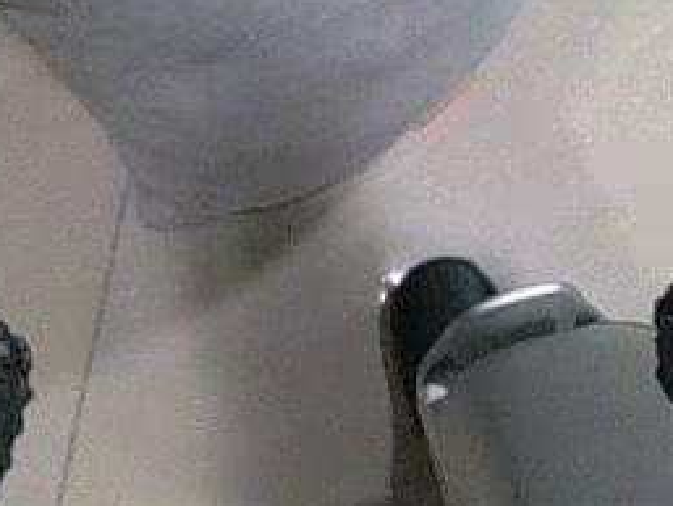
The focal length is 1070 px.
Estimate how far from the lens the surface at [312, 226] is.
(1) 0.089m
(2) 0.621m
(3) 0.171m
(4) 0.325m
2
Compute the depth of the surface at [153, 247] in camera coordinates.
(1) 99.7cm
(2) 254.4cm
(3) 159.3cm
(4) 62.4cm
4
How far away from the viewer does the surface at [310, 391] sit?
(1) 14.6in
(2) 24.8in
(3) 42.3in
2
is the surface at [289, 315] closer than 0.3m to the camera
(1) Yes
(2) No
2
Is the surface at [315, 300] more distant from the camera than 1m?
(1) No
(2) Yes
1
